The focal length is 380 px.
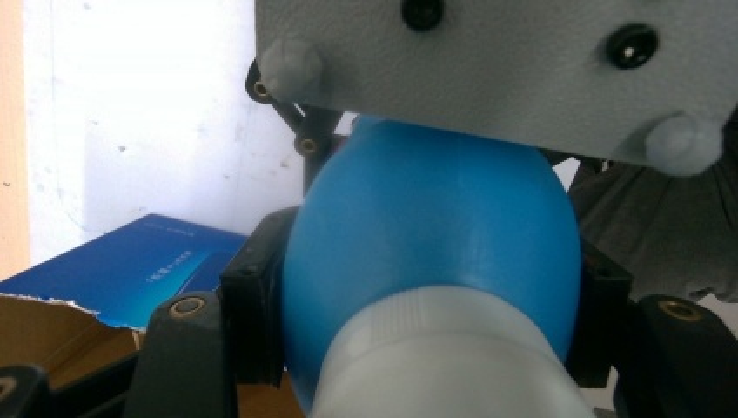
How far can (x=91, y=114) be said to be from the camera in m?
0.35

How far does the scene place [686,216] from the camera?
41.8 centimetres

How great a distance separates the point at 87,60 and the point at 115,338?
0.25 metres

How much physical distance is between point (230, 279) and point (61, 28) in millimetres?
388

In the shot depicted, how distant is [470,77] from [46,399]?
0.277 feet

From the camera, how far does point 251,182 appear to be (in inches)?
14.16

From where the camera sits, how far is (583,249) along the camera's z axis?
3.48 inches

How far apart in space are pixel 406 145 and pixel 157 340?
5.5 cm

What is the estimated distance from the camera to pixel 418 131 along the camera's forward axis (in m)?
0.07

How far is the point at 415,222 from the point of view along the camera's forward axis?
0.219ft

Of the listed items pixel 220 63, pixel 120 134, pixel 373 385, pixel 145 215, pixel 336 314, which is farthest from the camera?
pixel 145 215

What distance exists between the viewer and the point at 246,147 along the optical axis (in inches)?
13.76

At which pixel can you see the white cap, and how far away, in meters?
(453,366), 0.048 meters

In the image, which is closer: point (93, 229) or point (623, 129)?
point (623, 129)

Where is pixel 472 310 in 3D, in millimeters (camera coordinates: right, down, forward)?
(16, 16, 58)

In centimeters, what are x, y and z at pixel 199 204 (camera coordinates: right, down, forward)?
(-16.7, -0.5, 36.9)

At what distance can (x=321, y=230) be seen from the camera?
0.240 feet

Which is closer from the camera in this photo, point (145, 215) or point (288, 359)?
point (288, 359)
